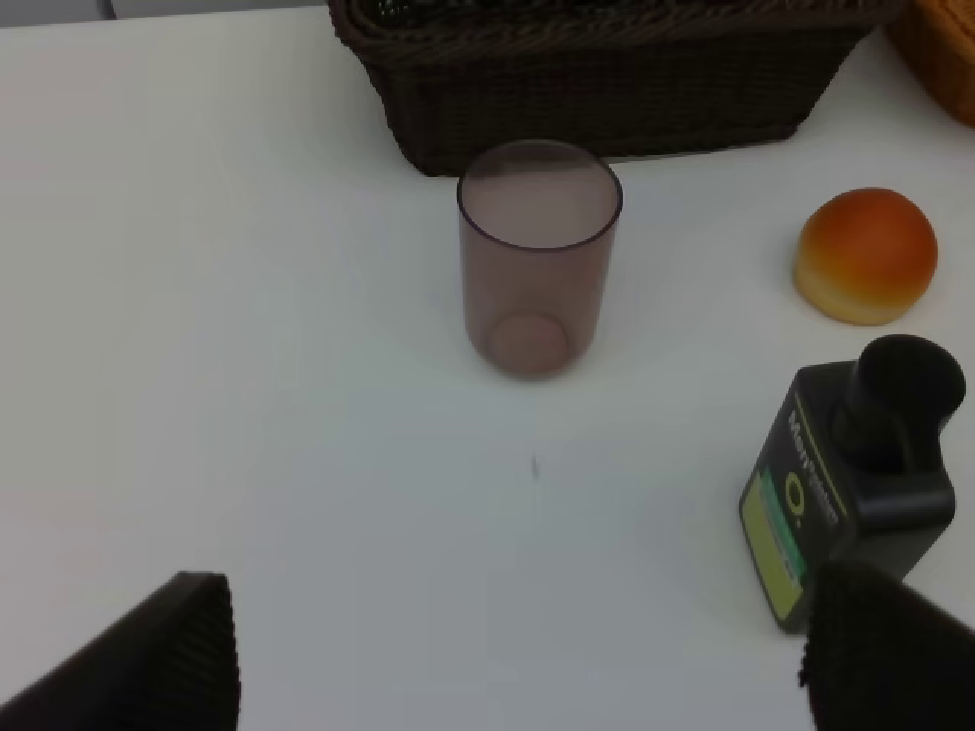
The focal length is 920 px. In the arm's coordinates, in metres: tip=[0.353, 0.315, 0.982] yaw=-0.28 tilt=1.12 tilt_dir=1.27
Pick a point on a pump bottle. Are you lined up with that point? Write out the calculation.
Pump bottle: at (853, 480)
Spot straight below the gripper: below the image
Offset right in the image ≈ 0.112 m
Offset up in the image ≈ 0.101 m
Image right, in the arm's axes = (cos(yaw), sin(yaw)) = (cos(-0.28), sin(-0.28)) = (0.961, -0.276)
Image up, in the arm's axes = (-sin(yaw), cos(yaw)) = (0.276, 0.961)
Move = offset right × image right + offset up × image up = 0.112 × (0.961, -0.276) + 0.101 × (0.276, 0.961) = (0.136, 0.066) m
Goal = tip + move = (0.353, 0.315) + (0.136, 0.066) = (0.489, 0.381) m
Distance to move = √(0.136² + 0.066²) = 0.151 m
Lined up (within 0.02 m)? 0.151 ≥ 0.02, so no
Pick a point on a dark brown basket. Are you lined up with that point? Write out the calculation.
Dark brown basket: at (610, 92)
Spot straight below the gripper: below the image
Offset right in the image ≈ 0.065 m
Offset up in the image ≈ 0.363 m
Image right, in the arm's axes = (cos(yaw), sin(yaw)) = (cos(-0.28), sin(-0.28)) = (0.961, -0.276)
Image up, in the arm's axes = (-sin(yaw), cos(yaw)) = (0.276, 0.961)
Move = offset right × image right + offset up × image up = 0.065 × (0.961, -0.276) + 0.363 × (0.276, 0.961) = (0.163, 0.331) m
Goal = tip + move = (0.353, 0.315) + (0.163, 0.331) = (0.516, 0.646) m
Distance to move = √(0.163² + 0.331²) = 0.369 m
Lined up (within 0.02 m)? 0.369 ≥ 0.02, so no
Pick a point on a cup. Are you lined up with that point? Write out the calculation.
Cup: at (537, 256)
Spot straight below the gripper: below the image
Offset right in the image ≈ 0.020 m
Offset up in the image ≈ 0.206 m
Image right, in the arm's axes = (cos(yaw), sin(yaw)) = (cos(-0.28), sin(-0.28)) = (0.961, -0.276)
Image up, in the arm's axes = (-sin(yaw), cos(yaw)) = (0.276, 0.961)
Move = offset right × image right + offset up × image up = 0.020 × (0.961, -0.276) + 0.206 × (0.276, 0.961) = (0.076, 0.192) m
Goal = tip + move = (0.353, 0.315) + (0.076, 0.192) = (0.429, 0.507) m
Distance to move = √(0.076² + 0.192²) = 0.206 m
Lined up (within 0.02 m)? 0.206 ≥ 0.02, so no
